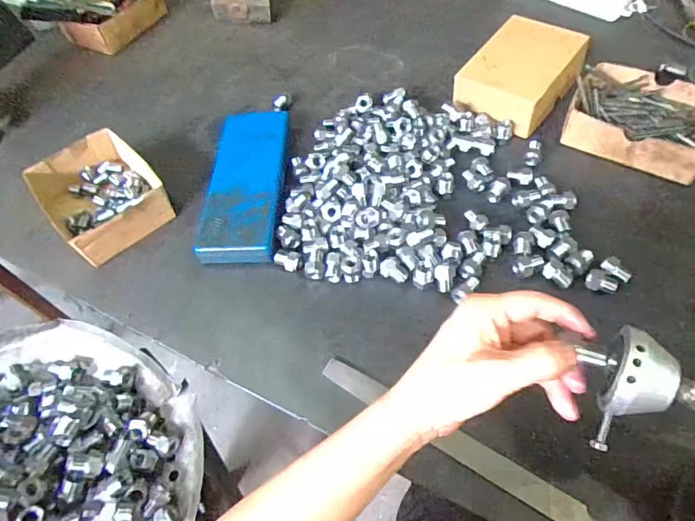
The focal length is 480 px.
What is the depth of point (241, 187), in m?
0.58
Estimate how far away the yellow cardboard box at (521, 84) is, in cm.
65.9
